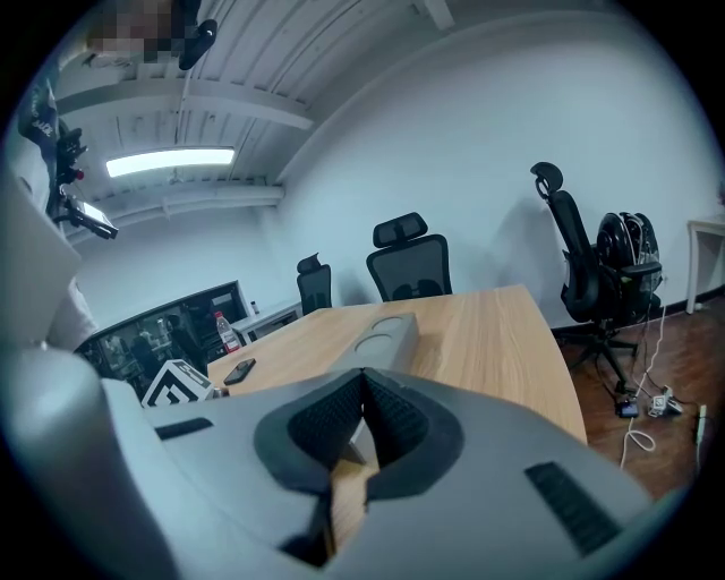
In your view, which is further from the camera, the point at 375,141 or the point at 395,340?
the point at 375,141

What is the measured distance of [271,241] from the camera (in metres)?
2.566

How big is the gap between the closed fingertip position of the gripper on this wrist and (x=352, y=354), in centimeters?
23.2

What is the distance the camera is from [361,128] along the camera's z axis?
1.338 metres

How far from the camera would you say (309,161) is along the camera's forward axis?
1827 mm

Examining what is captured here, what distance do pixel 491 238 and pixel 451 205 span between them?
0.393 m

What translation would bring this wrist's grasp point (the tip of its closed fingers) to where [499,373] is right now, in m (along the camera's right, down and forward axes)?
(0.229, 0.088, 0.112)

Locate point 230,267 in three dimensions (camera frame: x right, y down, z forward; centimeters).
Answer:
(-202.1, -29.2, 224.3)

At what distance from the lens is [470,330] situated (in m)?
0.373

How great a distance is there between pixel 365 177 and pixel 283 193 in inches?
58.92

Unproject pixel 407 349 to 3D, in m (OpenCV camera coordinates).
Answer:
(0.090, 0.126, 0.329)

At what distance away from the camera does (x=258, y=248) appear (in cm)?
255.3

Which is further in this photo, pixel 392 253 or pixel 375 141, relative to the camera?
pixel 375 141

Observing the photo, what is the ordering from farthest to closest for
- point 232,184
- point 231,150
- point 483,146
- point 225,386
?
point 232,184
point 231,150
point 483,146
point 225,386

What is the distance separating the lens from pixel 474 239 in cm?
115.5

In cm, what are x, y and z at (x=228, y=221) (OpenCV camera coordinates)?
(-211.1, -103.1, 219.8)

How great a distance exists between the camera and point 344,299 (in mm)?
2142

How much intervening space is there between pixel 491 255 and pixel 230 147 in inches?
95.75

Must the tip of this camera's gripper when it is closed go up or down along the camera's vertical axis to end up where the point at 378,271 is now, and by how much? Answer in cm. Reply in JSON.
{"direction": "up", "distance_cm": 15.6}

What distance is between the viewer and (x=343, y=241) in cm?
189.4

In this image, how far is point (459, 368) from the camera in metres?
0.270

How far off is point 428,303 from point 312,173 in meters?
2.101

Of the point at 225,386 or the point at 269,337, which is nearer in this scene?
the point at 225,386

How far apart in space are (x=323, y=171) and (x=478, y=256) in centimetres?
184.5

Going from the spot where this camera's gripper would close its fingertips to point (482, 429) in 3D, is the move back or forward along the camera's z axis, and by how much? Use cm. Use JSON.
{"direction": "back", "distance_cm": 5.8}

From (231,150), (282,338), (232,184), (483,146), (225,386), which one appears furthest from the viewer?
(232,184)

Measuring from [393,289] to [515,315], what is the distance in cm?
76.9
